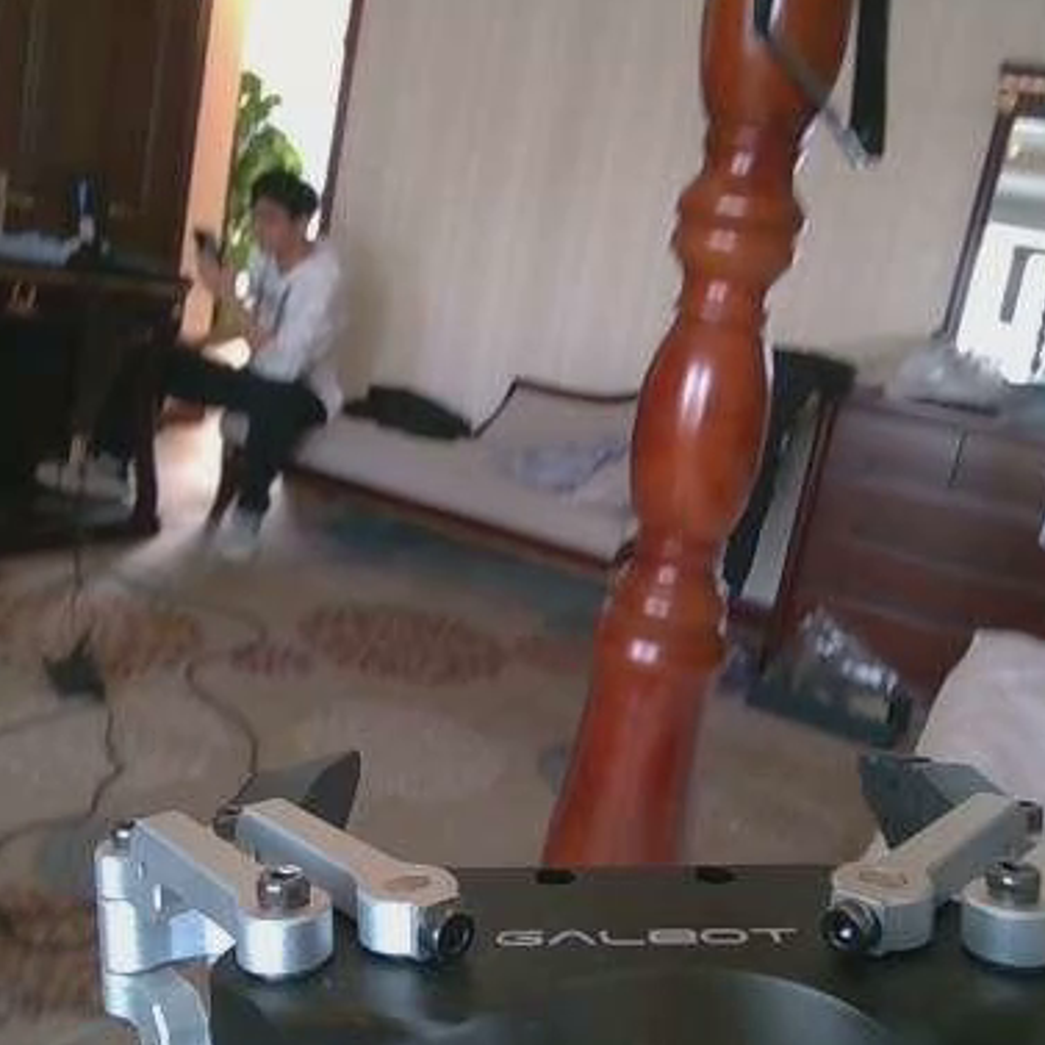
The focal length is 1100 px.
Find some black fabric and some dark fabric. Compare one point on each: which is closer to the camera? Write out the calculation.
Black fabric: pixel (392, 408), depth ≈ 403.3 cm
Dark fabric: pixel (805, 375), depth ≈ 289.8 cm
Comparison: 289.8 < 403.3
Closer: dark fabric
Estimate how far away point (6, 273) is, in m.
2.77
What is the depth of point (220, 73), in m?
4.54
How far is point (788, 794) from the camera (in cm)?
250.6
